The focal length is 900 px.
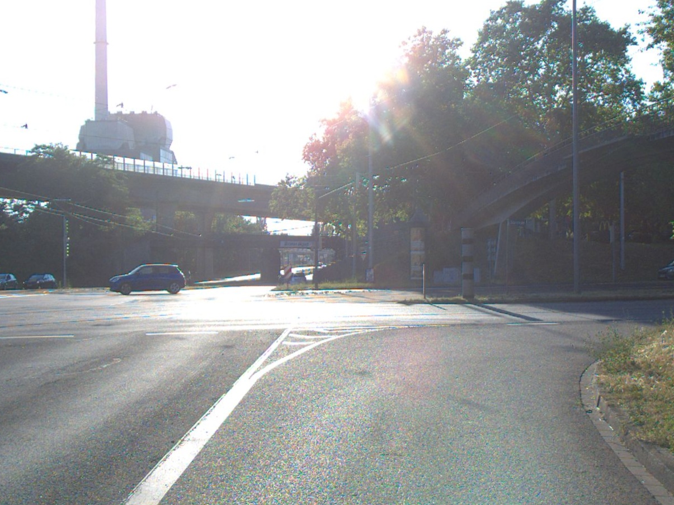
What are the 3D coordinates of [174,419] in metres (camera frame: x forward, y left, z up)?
(8.90, 1.59, -1.56)

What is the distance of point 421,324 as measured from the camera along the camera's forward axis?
20.9 metres

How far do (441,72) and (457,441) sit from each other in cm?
7240

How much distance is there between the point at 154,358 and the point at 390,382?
4681mm

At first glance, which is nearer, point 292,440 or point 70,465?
point 70,465

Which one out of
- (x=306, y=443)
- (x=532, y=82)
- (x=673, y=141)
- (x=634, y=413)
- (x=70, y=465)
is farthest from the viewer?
(x=532, y=82)

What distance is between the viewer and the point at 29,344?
657 inches

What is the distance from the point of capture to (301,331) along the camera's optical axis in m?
19.4

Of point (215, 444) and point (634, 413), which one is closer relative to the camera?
point (215, 444)

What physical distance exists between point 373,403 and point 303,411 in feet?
3.03

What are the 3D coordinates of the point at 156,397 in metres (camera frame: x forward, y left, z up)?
(10.30, 2.03, -1.56)

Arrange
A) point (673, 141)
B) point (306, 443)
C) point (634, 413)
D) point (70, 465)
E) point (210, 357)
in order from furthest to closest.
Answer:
point (673, 141), point (210, 357), point (634, 413), point (306, 443), point (70, 465)

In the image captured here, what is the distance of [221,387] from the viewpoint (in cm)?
1110

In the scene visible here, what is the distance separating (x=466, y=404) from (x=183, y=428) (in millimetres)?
3125

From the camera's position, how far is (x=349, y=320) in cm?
2293

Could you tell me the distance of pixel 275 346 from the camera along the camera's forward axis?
1638 centimetres

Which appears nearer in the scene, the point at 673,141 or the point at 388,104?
the point at 673,141

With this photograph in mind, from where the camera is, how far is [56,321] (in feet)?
76.7

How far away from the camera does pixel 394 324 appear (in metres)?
21.4

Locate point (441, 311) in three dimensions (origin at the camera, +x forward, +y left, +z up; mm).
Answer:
(26445, -3066, -1650)

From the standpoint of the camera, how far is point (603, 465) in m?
7.01

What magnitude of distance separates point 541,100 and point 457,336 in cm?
5793

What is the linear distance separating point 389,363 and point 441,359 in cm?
111
